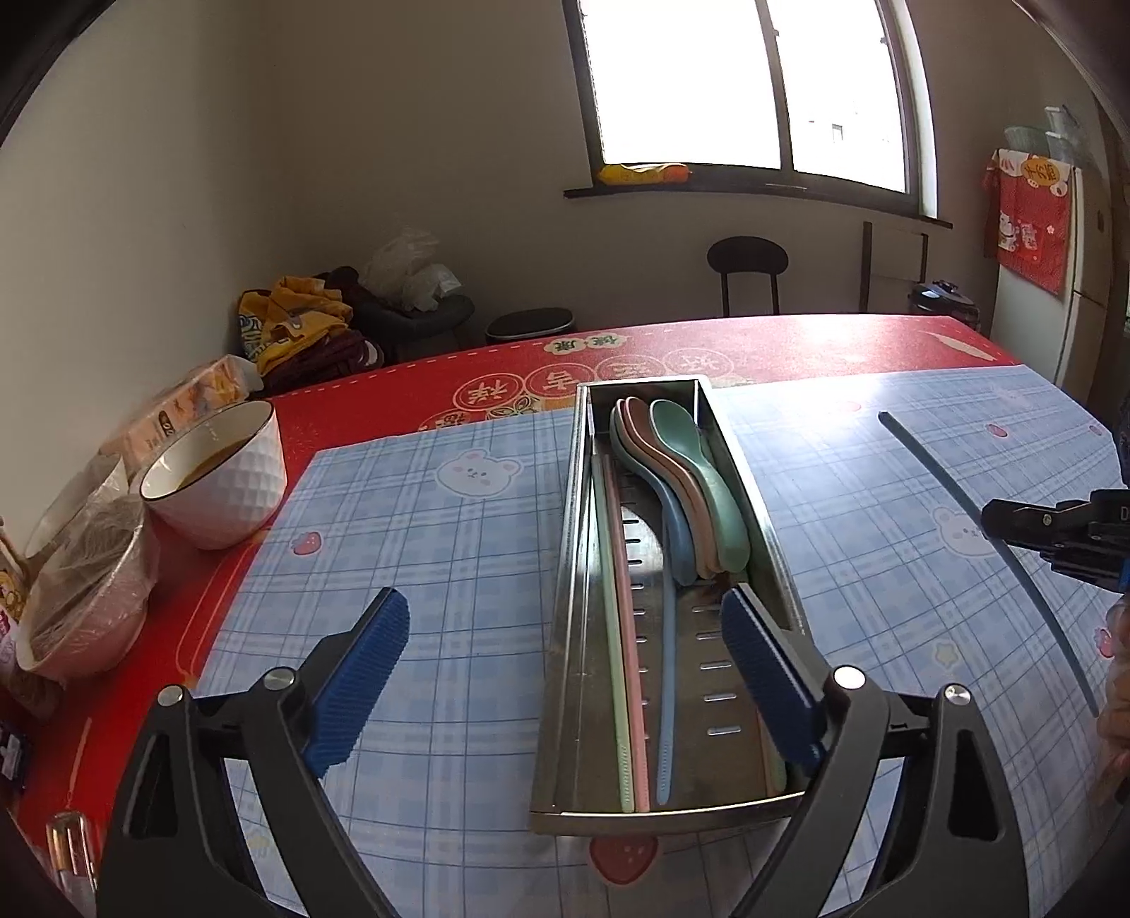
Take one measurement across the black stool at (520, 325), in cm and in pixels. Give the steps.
Physical span ≈ 22.2 cm
Edges: (486, 331), (573, 317)
Apparent span = sqrt((573 - 486)^2 + (331 - 317)^2) = 88 px
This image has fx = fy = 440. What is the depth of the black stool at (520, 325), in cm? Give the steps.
Distance = focal length * physical span / apparent span = 440 * 22.2 / 88 = 111.0 cm
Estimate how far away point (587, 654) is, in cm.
18.2
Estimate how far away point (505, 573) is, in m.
0.23
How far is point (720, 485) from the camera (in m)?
0.21
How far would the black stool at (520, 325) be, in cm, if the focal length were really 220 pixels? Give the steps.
Distance = focal length * physical span / apparent span = 220 * 22.2 / 88 = 55.5 cm
